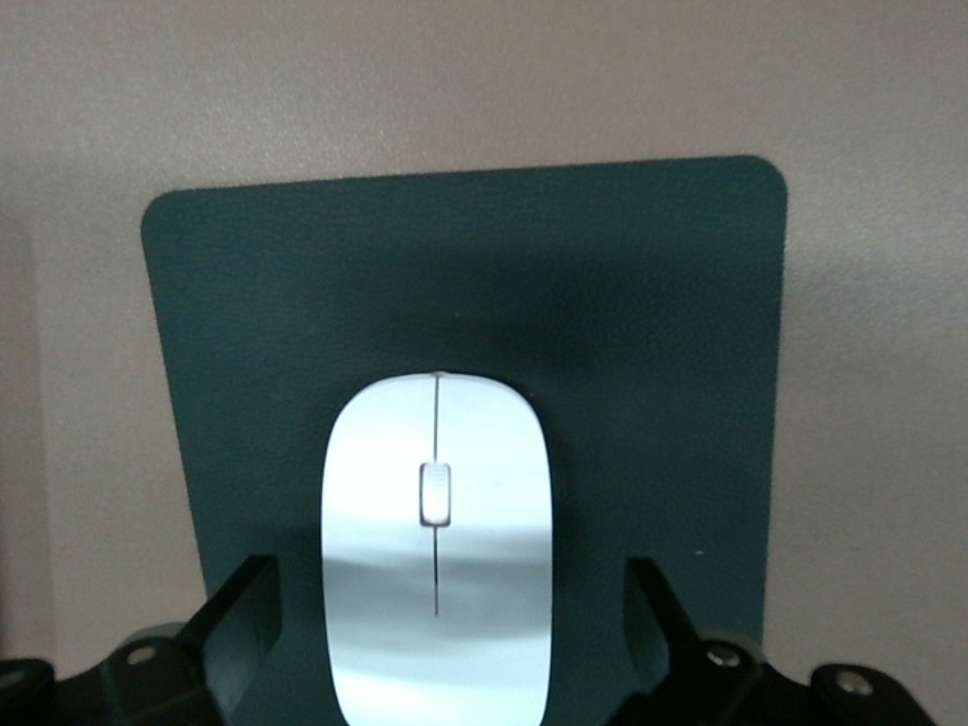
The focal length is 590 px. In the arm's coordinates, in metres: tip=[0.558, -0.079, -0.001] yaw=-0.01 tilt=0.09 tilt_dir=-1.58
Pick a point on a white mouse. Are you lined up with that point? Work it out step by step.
White mouse: at (436, 545)
Going straight down, the gripper lands at: (452, 591)
Gap right in the picture: about -0.002 m
Gap up in the picture: about 0.021 m
Picture right, in the arm's axes = (cos(yaw), sin(yaw)) = (cos(-0.01), sin(-0.01)) = (1.000, -0.010)
Picture up, in the arm's axes = (-sin(yaw), cos(yaw)) = (0.010, 1.000)
Move = gap right * picture right + gap up * picture up = -0.002 * (1.000, -0.010) + 0.021 * (0.010, 1.000) = (-0.002, 0.021) m
Target = tip + move = (0.558, -0.079) + (-0.002, 0.021) = (0.556, -0.058) m
Length of the move = sqrt((-0.002)^2 + 0.021^2) = 0.021 m
Lined up (within 0.02 m)? 0.021 >= 0.02, so no
